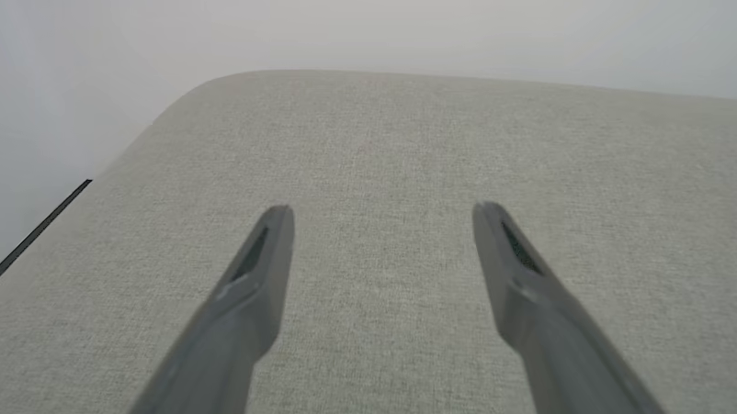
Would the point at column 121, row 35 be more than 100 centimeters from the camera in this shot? nope
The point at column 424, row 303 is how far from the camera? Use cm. about 24 centimeters
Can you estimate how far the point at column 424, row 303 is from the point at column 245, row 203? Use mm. about 141 millimeters
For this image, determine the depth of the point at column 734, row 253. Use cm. about 25 centimeters
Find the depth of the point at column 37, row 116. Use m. about 0.75 meters
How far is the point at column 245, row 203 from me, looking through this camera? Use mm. about 308 millimeters
